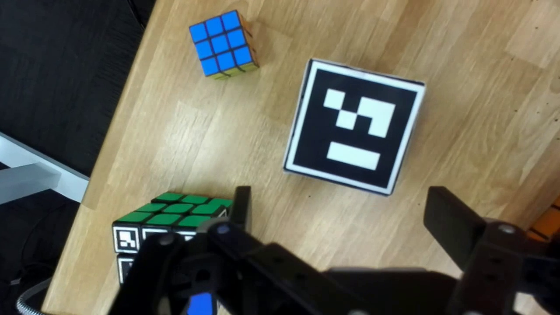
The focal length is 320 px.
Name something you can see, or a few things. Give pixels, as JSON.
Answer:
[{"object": "orange cube", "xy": [549, 222]}]

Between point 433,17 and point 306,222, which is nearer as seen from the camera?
point 433,17

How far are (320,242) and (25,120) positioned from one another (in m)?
1.190

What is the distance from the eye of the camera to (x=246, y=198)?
140 mm

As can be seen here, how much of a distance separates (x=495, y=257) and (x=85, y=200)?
0.830 ft

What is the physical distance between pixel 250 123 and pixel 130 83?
8.5 centimetres

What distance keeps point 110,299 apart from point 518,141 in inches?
12.11

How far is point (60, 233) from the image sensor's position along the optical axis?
1070 millimetres

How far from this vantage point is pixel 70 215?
105.7cm

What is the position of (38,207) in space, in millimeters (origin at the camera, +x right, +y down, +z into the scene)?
(-802, 162, 1069)

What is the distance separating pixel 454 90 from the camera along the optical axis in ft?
0.642

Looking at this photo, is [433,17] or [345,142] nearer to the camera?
[345,142]

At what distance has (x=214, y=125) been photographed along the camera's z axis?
216mm

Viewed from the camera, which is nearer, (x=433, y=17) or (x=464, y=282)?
(x=464, y=282)

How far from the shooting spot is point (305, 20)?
0.643 ft

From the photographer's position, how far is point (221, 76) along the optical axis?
197 mm

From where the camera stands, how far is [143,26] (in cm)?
94.4

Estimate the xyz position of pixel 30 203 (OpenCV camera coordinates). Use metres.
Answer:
(-0.829, 0.149, 1.071)
